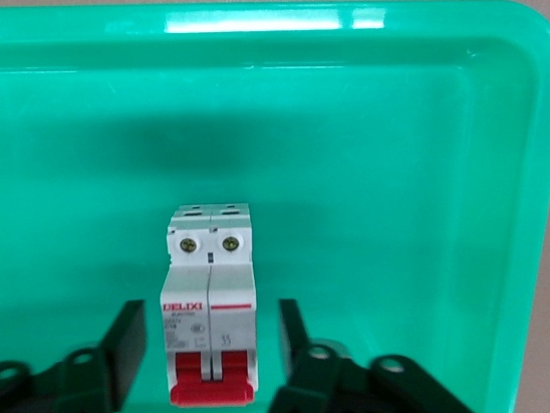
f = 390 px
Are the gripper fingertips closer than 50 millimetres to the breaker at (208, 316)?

yep

